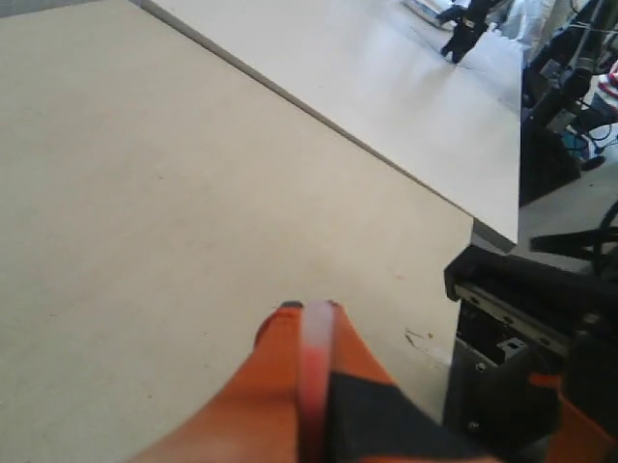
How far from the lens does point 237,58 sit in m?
0.765

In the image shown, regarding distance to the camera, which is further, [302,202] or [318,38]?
[318,38]

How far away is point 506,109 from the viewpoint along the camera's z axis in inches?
48.50

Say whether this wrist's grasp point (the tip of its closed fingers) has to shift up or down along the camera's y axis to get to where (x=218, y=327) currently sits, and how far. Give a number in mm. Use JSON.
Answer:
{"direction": "down", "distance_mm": 68}

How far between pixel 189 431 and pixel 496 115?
1215 millimetres

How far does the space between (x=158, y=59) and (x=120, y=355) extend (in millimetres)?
460

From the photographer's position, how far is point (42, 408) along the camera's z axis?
0.303 meters

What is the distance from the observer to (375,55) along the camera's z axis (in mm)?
1080

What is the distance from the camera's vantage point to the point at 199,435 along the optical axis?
64 millimetres

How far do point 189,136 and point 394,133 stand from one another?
1.292ft

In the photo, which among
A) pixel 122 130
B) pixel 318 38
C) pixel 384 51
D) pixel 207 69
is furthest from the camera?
pixel 384 51

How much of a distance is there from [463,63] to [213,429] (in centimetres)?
147.0

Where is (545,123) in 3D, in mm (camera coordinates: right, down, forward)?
(583, -211, 1178)

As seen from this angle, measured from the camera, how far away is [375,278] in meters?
0.546

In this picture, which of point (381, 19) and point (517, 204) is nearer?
point (517, 204)

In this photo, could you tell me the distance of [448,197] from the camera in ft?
2.458

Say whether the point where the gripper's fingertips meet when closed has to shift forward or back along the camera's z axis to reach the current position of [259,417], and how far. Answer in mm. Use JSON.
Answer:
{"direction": "back", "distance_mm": 51}

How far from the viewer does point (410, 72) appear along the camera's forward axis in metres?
1.102

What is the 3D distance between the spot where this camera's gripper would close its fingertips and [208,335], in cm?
29.6

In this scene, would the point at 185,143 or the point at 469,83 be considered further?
the point at 469,83

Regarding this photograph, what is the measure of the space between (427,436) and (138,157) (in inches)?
19.48

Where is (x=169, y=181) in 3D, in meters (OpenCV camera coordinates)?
(-0.147, -0.030, 0.505)

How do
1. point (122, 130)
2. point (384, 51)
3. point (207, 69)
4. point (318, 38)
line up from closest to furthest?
point (122, 130), point (207, 69), point (318, 38), point (384, 51)

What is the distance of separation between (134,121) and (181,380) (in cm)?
31.9

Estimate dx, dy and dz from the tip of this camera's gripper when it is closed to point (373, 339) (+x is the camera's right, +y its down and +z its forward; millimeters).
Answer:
(64, 98, 357)

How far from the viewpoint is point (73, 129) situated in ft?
1.626

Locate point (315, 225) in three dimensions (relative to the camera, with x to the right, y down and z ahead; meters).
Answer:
(0.009, 0.018, 0.565)
